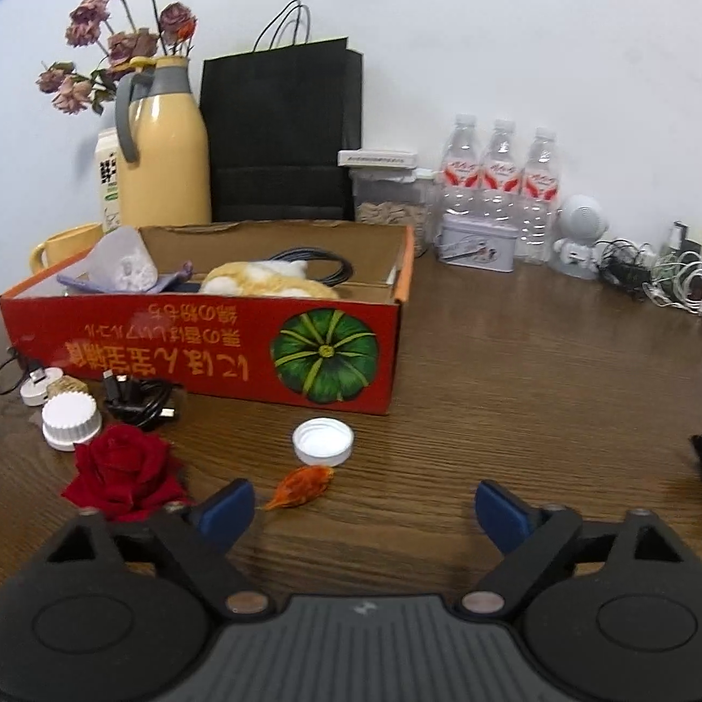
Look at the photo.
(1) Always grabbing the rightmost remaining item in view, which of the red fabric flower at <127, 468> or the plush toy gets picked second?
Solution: the red fabric flower
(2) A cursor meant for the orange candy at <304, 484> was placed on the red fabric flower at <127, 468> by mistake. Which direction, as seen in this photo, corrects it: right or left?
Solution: right
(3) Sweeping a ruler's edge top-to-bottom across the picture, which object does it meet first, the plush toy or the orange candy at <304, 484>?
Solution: the plush toy
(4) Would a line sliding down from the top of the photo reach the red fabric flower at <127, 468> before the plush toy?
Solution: no
